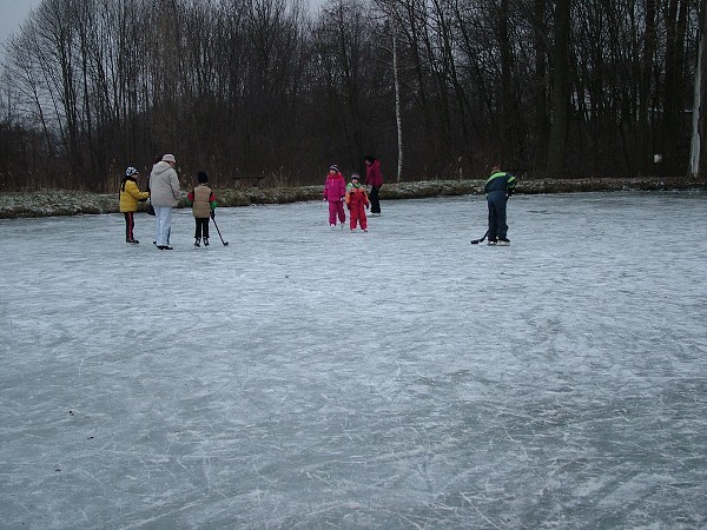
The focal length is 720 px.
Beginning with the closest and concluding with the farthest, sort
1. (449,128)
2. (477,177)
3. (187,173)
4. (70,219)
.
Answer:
(70,219), (187,173), (477,177), (449,128)

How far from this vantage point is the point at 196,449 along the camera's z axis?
3.76 m

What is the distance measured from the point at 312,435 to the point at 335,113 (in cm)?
4113

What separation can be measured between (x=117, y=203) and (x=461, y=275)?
49.4ft

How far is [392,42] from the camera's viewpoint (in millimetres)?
31859

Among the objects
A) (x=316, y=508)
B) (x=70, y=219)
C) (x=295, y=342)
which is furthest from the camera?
(x=70, y=219)

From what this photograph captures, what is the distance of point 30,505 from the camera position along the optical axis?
318 cm

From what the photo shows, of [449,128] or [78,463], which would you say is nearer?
[78,463]

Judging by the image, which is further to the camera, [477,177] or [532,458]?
[477,177]

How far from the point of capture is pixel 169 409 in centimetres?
436

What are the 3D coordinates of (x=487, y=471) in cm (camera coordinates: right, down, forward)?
(64, 99, 347)

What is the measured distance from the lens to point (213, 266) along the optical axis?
10.4 metres

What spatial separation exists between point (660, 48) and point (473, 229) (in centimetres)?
2202

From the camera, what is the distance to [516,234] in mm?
13727

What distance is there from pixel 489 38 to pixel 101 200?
24.1m

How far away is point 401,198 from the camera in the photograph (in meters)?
26.2

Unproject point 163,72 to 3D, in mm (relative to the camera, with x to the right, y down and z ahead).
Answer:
(-8456, -8561, 32188)

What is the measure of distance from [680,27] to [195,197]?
24.1 metres

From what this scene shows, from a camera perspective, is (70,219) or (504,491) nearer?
(504,491)

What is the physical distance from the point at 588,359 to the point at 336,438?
7.47 ft

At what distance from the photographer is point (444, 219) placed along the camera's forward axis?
57.6 ft

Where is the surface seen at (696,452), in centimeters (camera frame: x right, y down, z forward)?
(172, 94, 364)

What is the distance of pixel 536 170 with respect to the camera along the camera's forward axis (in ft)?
107
